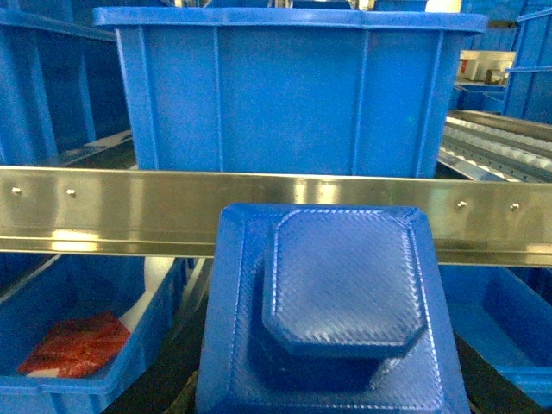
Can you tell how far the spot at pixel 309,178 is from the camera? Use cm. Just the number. 33.1
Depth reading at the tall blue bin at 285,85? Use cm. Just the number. 32.0
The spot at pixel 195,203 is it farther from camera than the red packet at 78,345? no
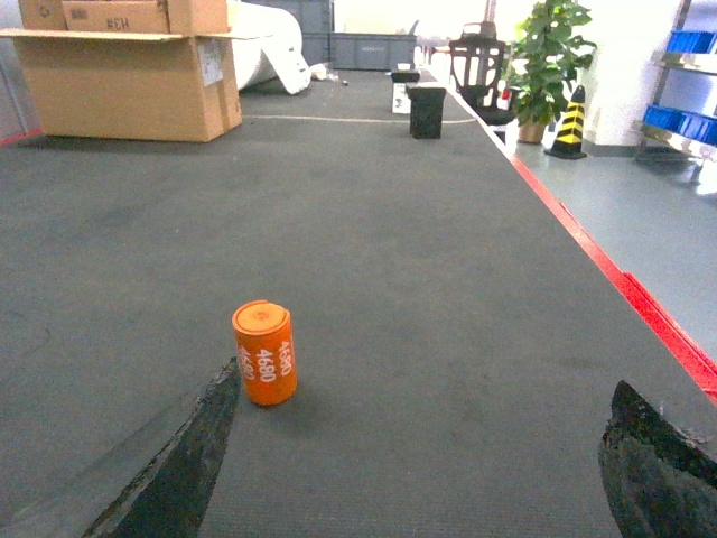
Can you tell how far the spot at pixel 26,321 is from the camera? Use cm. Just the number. 48.6
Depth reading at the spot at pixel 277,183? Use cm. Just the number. 90.9
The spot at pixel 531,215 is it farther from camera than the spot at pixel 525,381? yes
